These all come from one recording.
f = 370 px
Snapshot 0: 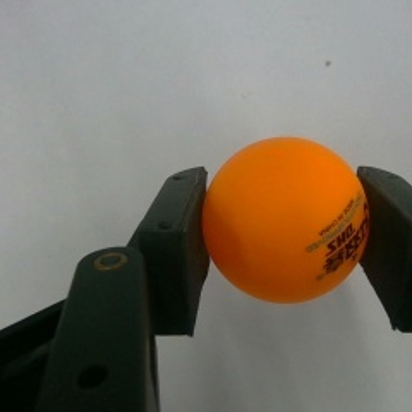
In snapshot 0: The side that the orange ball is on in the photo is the right.
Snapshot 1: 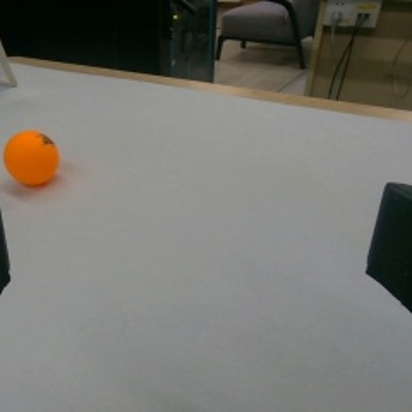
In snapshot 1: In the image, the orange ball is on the left.
